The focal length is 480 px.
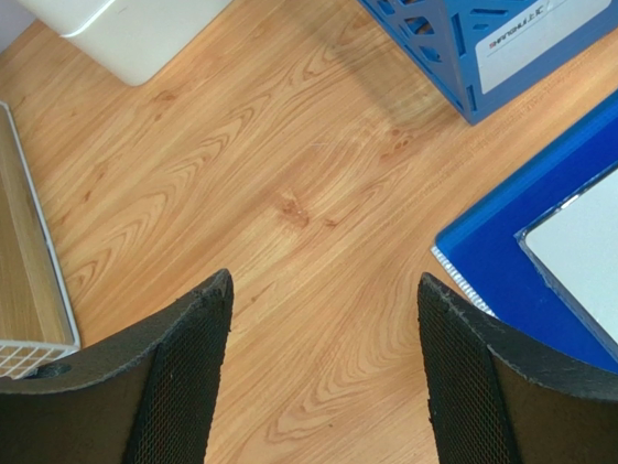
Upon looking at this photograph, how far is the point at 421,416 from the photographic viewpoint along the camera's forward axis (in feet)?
0.904

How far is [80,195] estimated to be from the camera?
441 mm

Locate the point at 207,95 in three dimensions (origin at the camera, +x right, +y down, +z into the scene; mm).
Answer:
(-88, -119, 414)

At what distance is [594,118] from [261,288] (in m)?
0.242

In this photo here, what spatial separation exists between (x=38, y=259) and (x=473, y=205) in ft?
1.190

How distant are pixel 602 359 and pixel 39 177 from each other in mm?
492

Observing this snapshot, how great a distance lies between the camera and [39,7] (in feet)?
1.179

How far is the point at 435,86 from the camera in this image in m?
0.322

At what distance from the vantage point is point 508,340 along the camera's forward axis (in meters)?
0.092

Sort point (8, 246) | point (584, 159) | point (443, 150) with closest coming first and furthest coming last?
point (584, 159), point (443, 150), point (8, 246)

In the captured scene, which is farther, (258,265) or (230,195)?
(230,195)

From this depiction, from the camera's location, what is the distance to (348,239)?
324mm

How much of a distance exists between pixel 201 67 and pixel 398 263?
258mm

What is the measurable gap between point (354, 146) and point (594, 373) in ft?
0.923

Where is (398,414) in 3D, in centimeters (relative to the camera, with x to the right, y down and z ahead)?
(5.3, 10.8, 28.1)

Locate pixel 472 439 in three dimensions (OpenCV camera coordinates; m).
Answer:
(0.032, 0.040, 0.091)

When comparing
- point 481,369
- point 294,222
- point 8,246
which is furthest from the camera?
point 8,246

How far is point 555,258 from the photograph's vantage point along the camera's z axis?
10.34 inches

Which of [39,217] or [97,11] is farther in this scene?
[39,217]

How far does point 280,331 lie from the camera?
326 mm

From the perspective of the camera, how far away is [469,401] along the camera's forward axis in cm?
9.2

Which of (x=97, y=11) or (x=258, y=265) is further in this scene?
(x=97, y=11)

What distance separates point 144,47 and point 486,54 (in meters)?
0.307
